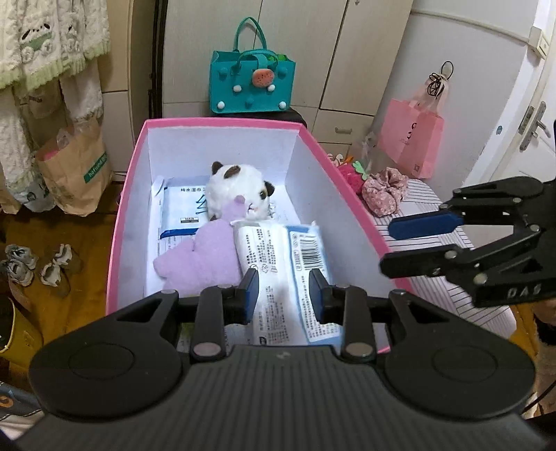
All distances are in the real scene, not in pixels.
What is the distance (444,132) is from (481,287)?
3.251ft

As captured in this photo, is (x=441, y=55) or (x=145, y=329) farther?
(x=441, y=55)

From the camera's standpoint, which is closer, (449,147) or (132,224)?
(132,224)

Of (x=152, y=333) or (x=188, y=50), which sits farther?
(x=188, y=50)

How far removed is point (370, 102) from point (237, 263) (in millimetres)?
1256

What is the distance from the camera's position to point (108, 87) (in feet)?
2.81

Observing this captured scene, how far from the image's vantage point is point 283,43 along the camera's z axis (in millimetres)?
879

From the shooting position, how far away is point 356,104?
1.19 metres

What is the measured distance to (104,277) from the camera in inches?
33.94

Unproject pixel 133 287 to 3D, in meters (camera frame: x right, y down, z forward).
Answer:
(-0.118, 0.059, 0.178)

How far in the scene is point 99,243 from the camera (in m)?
0.96

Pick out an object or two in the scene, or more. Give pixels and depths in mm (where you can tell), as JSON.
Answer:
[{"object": "pink box", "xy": [125, 215], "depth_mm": 178}, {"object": "pink scrunchie", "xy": [384, 191], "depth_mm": 406}, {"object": "panda toy", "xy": [240, 187], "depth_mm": 260}, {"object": "striped tablecloth", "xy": [421, 244]}, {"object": "purple plush", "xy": [202, 257], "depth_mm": 225}]

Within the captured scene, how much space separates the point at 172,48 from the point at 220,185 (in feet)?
2.78

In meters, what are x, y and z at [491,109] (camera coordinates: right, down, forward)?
(0.721, -0.359, 0.614)

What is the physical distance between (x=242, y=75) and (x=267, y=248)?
29.28 inches

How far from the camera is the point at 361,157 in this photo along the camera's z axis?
1.29 meters

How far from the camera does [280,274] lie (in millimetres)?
223

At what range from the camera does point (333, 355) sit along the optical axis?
2.34 inches
